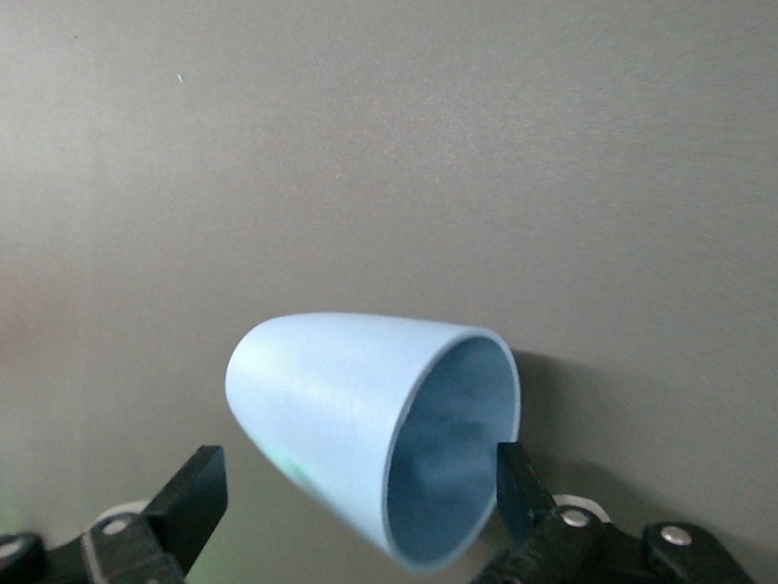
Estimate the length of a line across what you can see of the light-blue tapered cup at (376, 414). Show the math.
Physical size ~ 6.6 cm
Endpoints: (315, 495), (446, 323)
Apparent size = sqrt((446 - 315)**2 + (495 - 323)**2) = 216 px
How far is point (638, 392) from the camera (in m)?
0.157
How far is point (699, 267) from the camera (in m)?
0.146
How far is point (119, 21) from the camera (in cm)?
37.1
